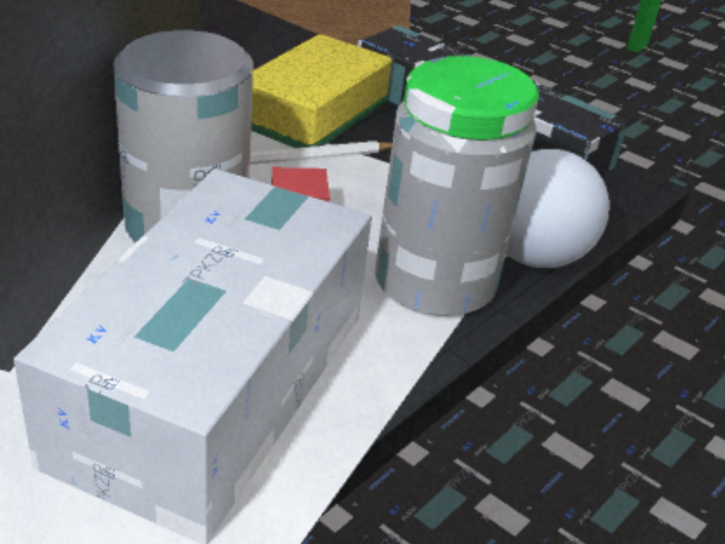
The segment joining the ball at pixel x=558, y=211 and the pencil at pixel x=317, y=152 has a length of 184 mm.
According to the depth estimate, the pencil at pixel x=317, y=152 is 648 mm from the camera.
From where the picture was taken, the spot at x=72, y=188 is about 492 mm away.
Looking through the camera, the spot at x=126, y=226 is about 554 mm away.
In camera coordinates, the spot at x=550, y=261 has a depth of 550 mm.
